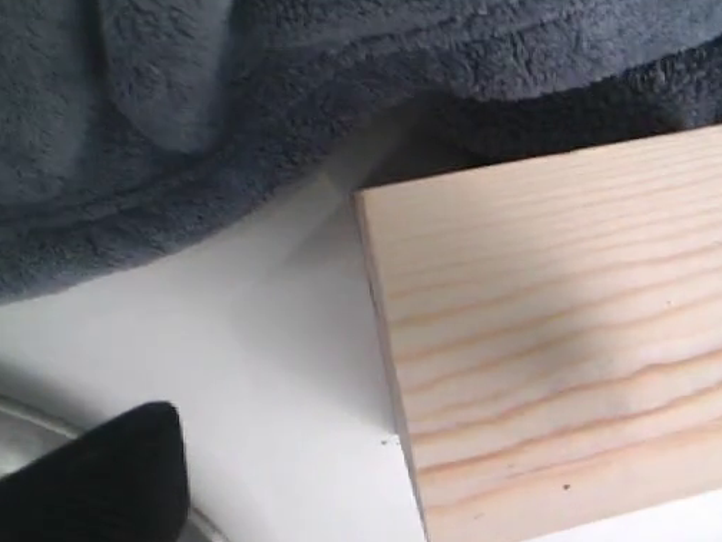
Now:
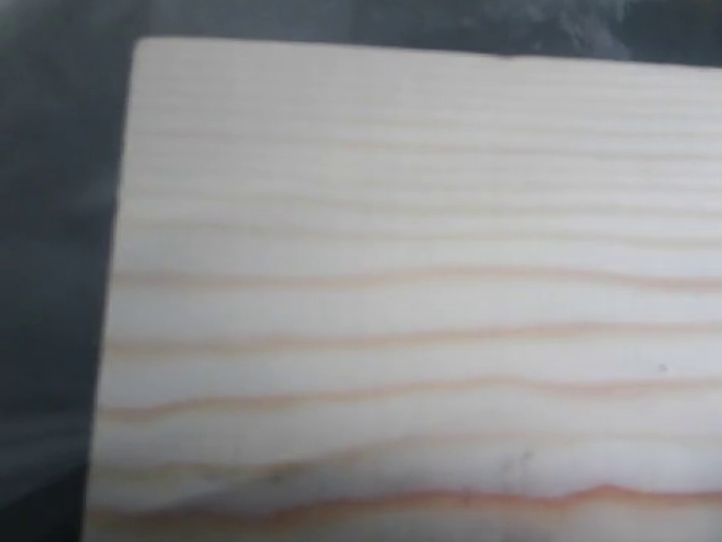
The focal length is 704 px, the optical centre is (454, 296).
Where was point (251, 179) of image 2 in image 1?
out of view
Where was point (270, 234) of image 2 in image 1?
out of view
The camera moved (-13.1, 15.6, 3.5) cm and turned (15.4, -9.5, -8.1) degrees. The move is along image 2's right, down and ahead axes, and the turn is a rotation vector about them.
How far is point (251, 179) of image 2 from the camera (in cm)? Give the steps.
Same point in image 1: out of view, so can't triangulate
Depth ≈ 6.8 cm
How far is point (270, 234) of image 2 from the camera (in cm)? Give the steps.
Same point in image 1: out of view, so can't triangulate
Depth ≈ 6.8 cm
